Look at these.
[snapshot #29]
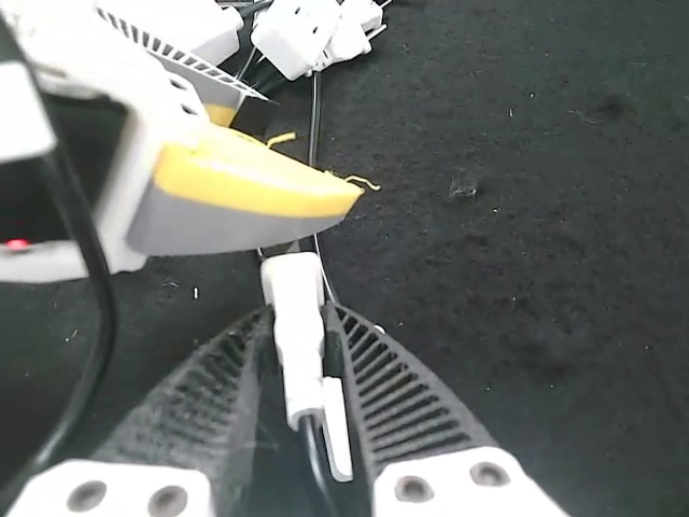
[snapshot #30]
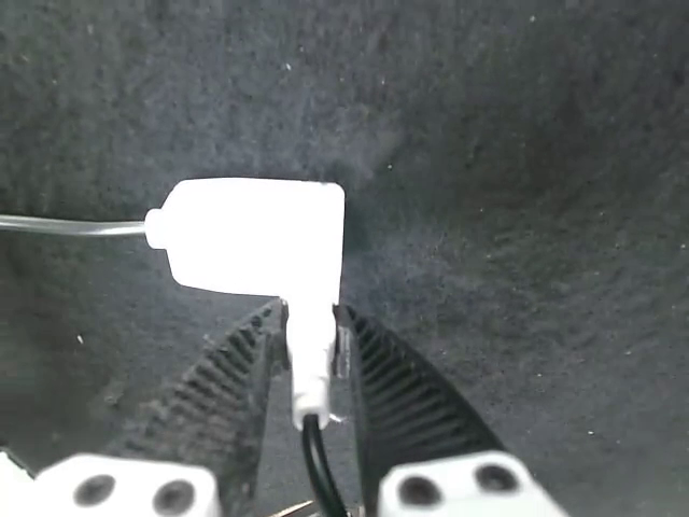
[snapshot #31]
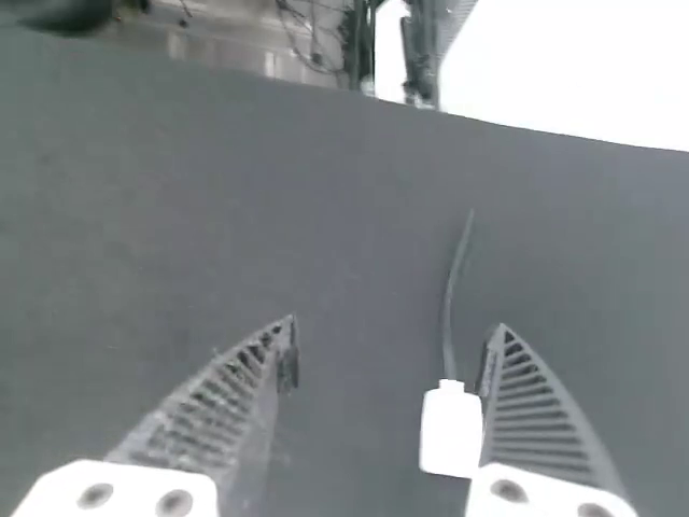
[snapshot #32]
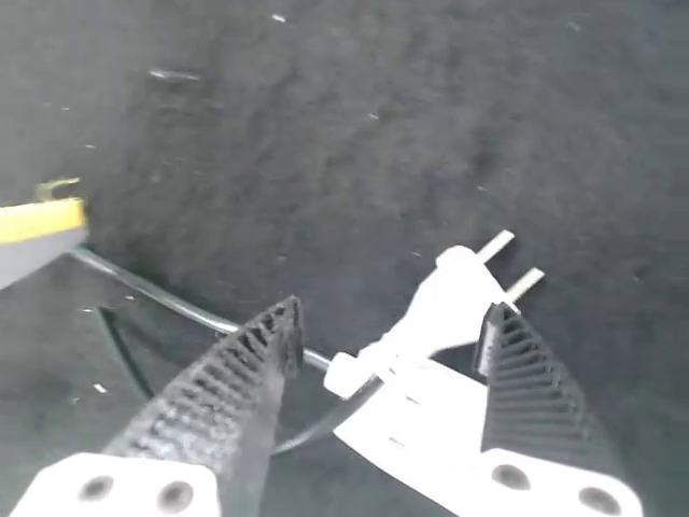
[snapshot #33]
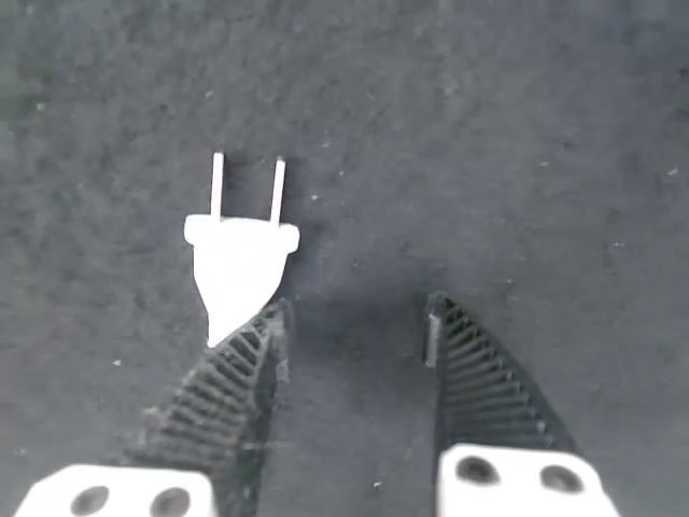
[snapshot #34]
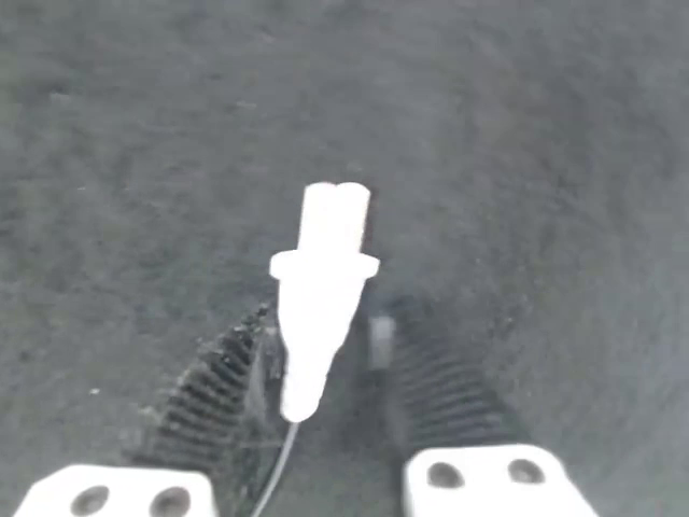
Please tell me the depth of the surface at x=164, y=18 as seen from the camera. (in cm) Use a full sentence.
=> In this image, the depth of the surface at x=164, y=18 is roughly 9.0 centimetres.
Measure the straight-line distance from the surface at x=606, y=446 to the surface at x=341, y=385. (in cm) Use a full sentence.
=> The surface at x=341, y=385 lies at a distance from the surface at x=606, y=446 of about 9.6 centimetres.
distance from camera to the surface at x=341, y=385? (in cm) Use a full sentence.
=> In this image, the depth of the surface at x=341, y=385 is roughly 12.4 centimetres.
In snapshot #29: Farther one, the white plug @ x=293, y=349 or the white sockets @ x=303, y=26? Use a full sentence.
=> Seen from the camera, of the white plug @ x=293, y=349 and the white sockets @ x=303, y=26 the further one is the white sockets.
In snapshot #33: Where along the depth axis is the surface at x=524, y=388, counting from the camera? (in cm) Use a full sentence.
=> The distance from the camera to the surface at x=524, y=388 comes out to 9.6 centimetres.
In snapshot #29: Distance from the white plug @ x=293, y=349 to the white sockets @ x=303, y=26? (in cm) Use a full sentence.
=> The estimated distance from the white plug @ x=293, y=349 to the white sockets @ x=303, y=26 is 17.6 centimetres.
